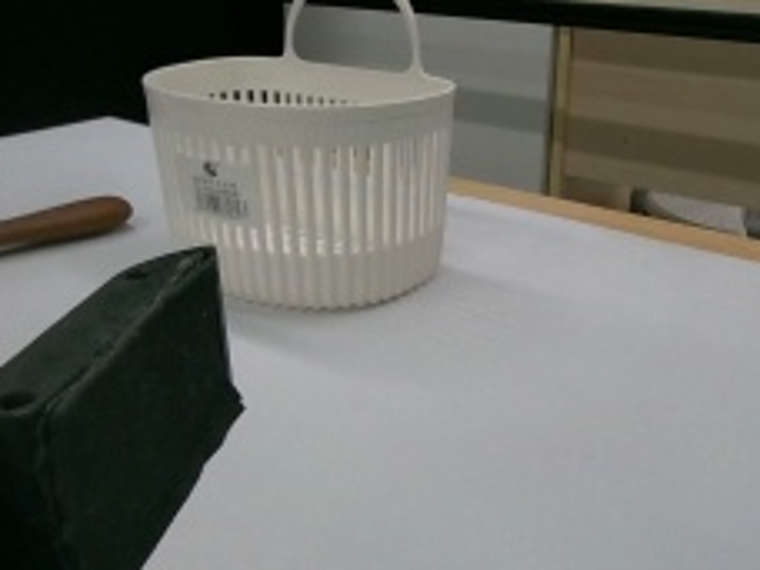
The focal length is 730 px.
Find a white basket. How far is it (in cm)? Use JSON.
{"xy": [301, 145], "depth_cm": 31.0}
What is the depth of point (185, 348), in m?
0.085
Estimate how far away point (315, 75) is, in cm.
41.7
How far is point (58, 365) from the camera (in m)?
0.067
